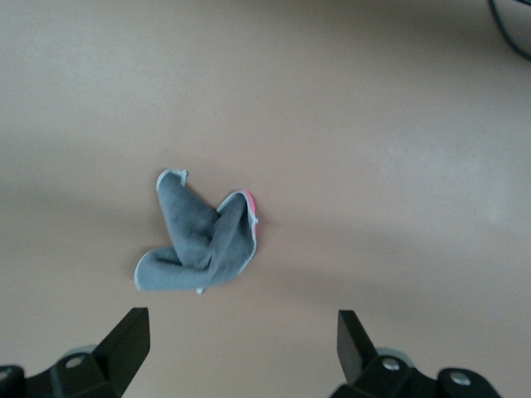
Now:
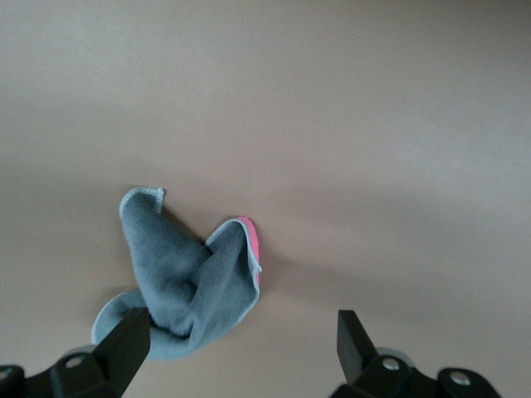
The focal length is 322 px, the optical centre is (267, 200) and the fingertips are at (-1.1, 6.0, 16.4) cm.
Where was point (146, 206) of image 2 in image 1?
[176, 181]
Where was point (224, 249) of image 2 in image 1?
[230, 211]
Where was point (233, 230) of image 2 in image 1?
[237, 199]
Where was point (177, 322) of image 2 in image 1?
[199, 261]
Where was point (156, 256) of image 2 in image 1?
[184, 215]
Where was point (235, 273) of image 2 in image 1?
[238, 231]
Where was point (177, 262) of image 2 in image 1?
[198, 220]
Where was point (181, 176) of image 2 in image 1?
[200, 161]
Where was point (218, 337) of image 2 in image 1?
[226, 280]
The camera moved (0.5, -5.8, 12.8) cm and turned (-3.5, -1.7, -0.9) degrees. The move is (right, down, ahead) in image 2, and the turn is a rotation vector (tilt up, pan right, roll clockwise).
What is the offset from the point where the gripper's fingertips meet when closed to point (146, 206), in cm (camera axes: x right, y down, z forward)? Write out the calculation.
Same point in image 1: (176, 181)
Lens distortion: small
Without the rotation = (176, 181) rotated by (3.5, 1.7, 0.9) degrees = (186, 160)
Disparity in y = 160 - 206 = -46 px
Pixels from centre = 160 - 200 = -40 px
Depth = (focal length · move down - pixels from centre · move ahead) / disparity = (322 · (-5.8) - (-40) · 12.8) / (-46) = (-1867.6 - (-512)) / (-46) = -1355.6 / (-46) = 29.5 cm
Right of the camera = (x - centre x) · depth / focal length = (146 - 267) · 29.5 / 322 = -11.1 cm
Down from the camera = (y - centre y) · depth / focal length = (206 - 200) · 29.5 / 322 = 0.5 cm
Offset = (right, down, depth) - fingertips = (-11.1, 0.5, 29.5) - (-1.1, 6.0, 16.4) = (-10.0, -5.5, 13.1) cm
Between the fingers? no
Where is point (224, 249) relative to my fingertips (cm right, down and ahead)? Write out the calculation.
Same point in image 1: (230, 211)
Lens distortion: small
Without the rotation = (230, 211) rotated by (3.5, 1.7, 0.9) degrees = (240, 191)
Disparity in y = 191 - 249 = -58 px
Pixels from centre = 191 - 200 = -9 px
Depth = (focal length · move down - pixels from centre · move ahead) / disparity = (322 · (-5.8) - (-9) · 12.8) / (-58) = (-1867.6 - (-115.2)) / (-58) = -1752.4 / (-58) = 30.2 cm
Right of the camera = (x - centre x) · depth / focal length = (224 - 267) · 30.2 / 322 = -4.0 cm
Down from the camera = (y - centre y) · depth / focal length = (249 - 200) · 30.2 / 322 = 4.6 cm
Offset = (right, down, depth) - fingertips = (-4.0, 4.6, 30.2) - (-1.1, 6.0, 16.4) = (-2.9, -1.4, 13.8) cm
Between the fingers? no
